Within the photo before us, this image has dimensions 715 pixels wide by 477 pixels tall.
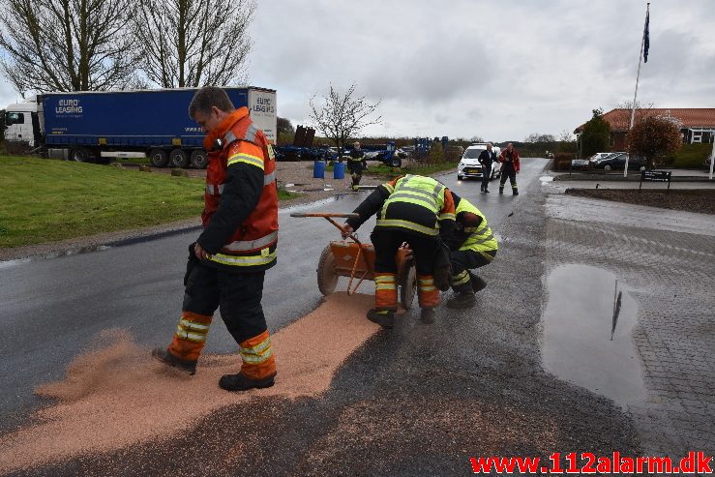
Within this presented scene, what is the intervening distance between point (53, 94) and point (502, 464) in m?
32.0

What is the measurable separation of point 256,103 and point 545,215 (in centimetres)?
1614

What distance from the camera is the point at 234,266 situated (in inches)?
140

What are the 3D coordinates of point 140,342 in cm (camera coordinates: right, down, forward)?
(-180, 87, 464)

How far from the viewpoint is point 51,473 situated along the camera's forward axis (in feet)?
9.08

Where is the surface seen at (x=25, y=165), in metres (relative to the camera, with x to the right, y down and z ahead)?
(-12.38, -2.71, 20.81)

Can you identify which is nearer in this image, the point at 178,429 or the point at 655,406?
the point at 178,429

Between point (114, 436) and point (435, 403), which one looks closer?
point (114, 436)

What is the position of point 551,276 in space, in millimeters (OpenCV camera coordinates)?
(2654, 517, 7648)

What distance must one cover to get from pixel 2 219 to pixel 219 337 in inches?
355

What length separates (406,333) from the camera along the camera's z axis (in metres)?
5.07

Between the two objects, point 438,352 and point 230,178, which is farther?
point 438,352

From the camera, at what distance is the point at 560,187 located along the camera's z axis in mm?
24906

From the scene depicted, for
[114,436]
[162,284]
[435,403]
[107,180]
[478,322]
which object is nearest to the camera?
[114,436]

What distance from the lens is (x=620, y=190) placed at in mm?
22672

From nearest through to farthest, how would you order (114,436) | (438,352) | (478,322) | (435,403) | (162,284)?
1. (114,436)
2. (435,403)
3. (438,352)
4. (478,322)
5. (162,284)

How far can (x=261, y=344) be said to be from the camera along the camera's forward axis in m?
3.69

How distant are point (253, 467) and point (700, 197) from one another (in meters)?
21.4

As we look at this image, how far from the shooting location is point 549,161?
200 ft

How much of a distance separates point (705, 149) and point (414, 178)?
47248mm

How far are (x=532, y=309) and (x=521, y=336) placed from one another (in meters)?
0.97

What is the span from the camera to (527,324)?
553 centimetres

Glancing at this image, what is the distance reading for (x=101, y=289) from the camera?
6.34 m
